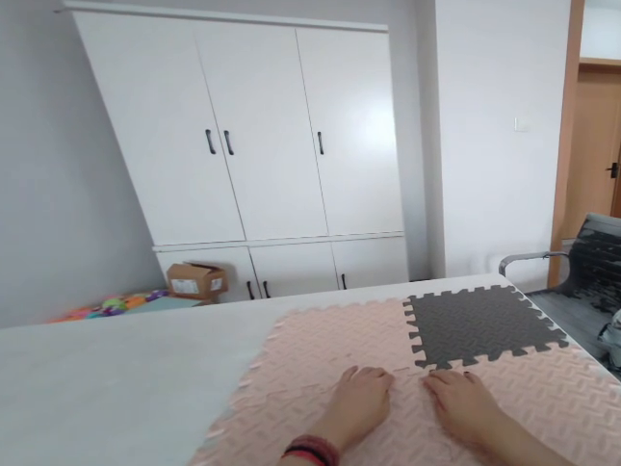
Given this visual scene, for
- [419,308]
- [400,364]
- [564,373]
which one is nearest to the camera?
[564,373]

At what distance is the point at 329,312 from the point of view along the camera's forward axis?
833mm

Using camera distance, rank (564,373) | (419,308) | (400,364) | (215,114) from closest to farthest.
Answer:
(564,373) < (400,364) < (419,308) < (215,114)

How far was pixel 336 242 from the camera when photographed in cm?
169.7

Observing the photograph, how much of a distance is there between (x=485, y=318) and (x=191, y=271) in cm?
141.4

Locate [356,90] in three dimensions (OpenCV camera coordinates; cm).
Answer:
(16.4, -81.4, 131.0)

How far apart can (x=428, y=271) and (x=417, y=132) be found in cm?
131.2

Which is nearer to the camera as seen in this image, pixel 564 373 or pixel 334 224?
pixel 564 373

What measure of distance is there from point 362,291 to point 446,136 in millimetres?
909

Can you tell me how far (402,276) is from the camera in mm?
1724

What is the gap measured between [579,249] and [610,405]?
1.041 metres

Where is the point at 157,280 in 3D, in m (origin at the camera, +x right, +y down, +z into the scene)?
(-0.695, 0.301, 2.052)

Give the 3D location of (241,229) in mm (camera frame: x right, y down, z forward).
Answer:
(-306, -30, 1788)

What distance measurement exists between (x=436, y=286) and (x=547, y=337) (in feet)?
1.216

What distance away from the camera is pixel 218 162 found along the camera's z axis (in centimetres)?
161.4

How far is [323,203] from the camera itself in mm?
1609

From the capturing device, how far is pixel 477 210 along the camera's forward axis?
128.3 cm

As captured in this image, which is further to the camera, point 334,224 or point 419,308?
point 334,224

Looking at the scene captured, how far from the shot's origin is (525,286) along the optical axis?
56.98 inches

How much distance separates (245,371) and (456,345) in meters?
0.388

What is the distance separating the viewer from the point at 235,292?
2.020 metres

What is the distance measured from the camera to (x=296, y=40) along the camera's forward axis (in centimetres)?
126.8
